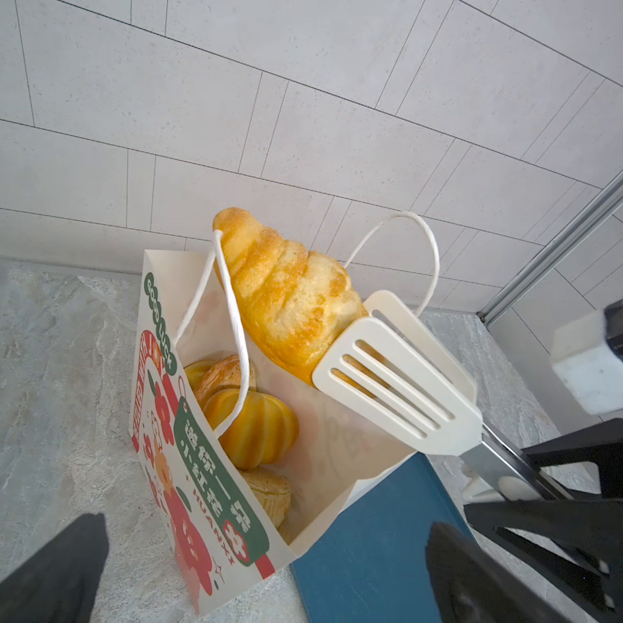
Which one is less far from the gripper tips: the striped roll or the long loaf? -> The long loaf.
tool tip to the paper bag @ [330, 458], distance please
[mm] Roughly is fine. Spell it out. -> Two hundred twenty-six millimetres.
